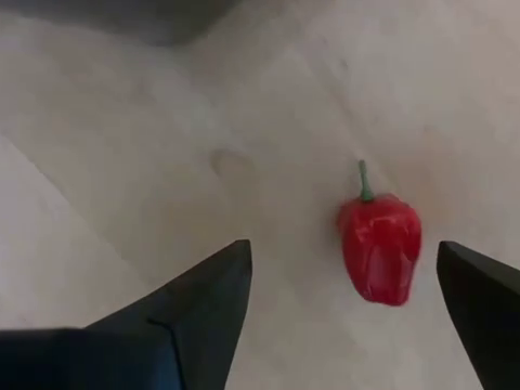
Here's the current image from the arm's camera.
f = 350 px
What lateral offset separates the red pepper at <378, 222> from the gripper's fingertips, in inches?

Right: 0.4 inches

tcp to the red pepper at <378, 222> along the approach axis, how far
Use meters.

0.007 meters

